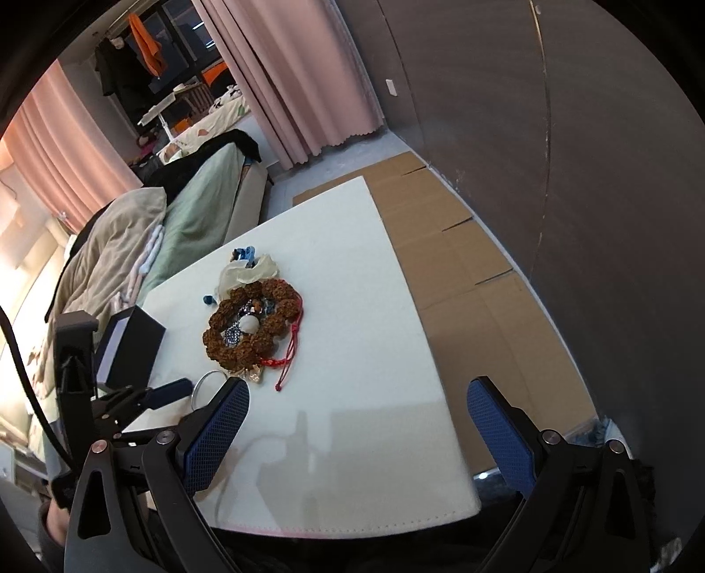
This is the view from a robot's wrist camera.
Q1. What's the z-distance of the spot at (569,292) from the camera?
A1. 17.5 inches

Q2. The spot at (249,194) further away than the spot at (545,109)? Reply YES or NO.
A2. YES

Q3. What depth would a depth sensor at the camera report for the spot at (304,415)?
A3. 6.9 inches

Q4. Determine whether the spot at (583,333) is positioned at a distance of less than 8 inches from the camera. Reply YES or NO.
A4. NO

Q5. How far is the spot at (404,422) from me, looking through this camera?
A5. 5.8 inches

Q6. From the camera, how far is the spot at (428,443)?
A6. 5.3 inches

